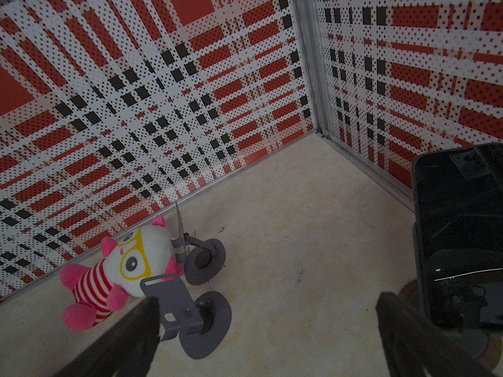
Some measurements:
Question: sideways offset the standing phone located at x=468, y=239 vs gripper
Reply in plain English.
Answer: About 168 mm to the right, I think.

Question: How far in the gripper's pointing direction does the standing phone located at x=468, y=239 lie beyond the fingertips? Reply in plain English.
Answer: About 85 mm along the axis.

